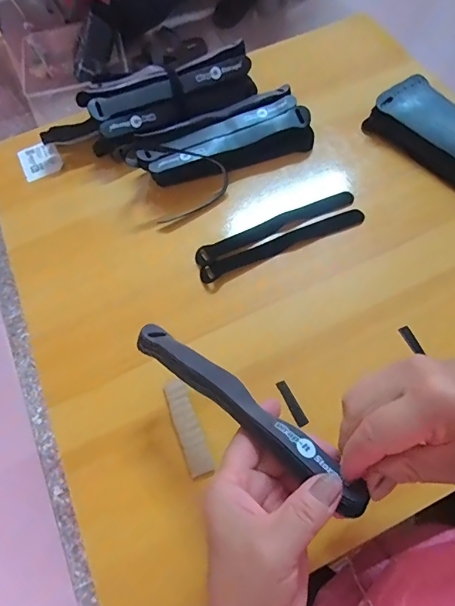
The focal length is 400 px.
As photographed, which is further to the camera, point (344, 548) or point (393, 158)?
point (393, 158)

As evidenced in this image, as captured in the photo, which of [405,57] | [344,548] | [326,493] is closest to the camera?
[326,493]

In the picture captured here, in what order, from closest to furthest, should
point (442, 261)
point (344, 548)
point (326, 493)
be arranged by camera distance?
point (326, 493) → point (344, 548) → point (442, 261)

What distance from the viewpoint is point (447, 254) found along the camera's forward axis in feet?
1.450

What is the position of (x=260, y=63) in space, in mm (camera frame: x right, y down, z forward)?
(44, -322, 539)

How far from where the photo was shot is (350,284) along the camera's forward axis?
0.415 meters

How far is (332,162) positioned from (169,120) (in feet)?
0.671

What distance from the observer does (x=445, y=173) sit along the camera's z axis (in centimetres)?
46.8

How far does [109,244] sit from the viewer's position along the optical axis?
459mm

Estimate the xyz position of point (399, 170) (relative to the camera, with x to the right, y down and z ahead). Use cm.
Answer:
(20.3, -15.7, 47.6)

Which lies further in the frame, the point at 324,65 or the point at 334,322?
the point at 324,65

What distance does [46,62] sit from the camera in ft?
4.369

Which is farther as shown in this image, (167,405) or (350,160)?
(350,160)

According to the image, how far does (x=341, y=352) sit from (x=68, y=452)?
0.880 ft

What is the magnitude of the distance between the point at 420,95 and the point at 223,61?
242 millimetres

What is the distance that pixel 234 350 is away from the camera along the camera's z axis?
0.392m

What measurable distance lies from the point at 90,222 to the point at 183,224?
10.8 centimetres

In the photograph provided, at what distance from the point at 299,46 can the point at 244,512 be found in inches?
21.86

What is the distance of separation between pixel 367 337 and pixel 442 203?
0.195 m

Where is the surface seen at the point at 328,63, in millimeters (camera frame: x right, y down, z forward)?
(135, -321, 539)

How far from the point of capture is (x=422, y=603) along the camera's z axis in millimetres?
233

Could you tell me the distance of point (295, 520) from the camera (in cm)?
21.7

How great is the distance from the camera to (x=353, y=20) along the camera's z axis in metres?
0.515
